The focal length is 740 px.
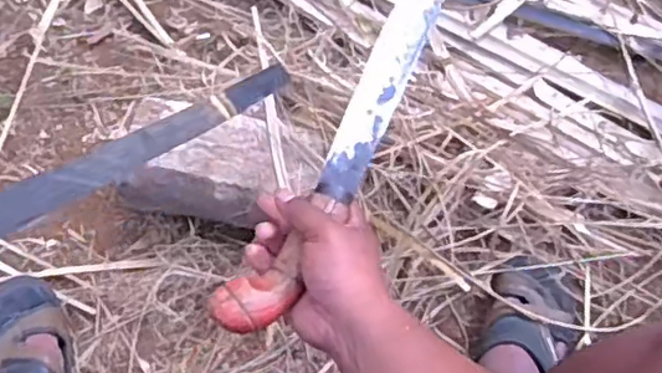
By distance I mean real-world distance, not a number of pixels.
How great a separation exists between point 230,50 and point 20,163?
0.996ft

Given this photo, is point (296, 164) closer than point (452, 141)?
Yes

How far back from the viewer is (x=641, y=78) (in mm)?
1043

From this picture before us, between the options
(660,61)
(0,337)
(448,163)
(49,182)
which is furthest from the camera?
(660,61)

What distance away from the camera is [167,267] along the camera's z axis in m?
0.889

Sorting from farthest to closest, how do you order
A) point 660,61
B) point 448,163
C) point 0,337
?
point 660,61 → point 448,163 → point 0,337

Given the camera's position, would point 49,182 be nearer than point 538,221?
Yes

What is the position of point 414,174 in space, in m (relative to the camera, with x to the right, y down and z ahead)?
(0.098, -0.014, 0.873)

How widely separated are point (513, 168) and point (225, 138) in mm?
359

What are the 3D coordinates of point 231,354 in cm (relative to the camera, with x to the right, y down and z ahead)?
(-11.7, 19.9, 87.1)

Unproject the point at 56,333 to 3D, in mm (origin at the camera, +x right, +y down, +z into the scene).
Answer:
(-304, 163, 818)

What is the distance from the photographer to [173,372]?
0.863 meters

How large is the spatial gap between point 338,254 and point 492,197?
43.2 centimetres

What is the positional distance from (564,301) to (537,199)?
0.423 feet

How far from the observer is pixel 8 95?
0.949 metres

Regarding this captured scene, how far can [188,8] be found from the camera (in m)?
1.017

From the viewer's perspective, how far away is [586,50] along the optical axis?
1.043 meters

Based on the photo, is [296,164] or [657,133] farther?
[657,133]

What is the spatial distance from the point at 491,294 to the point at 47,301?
51.2 cm

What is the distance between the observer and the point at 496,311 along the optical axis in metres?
0.882

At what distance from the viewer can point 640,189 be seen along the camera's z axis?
94.8 centimetres

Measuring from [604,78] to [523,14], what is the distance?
0.471 feet

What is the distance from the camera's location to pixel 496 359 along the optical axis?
85.8 cm
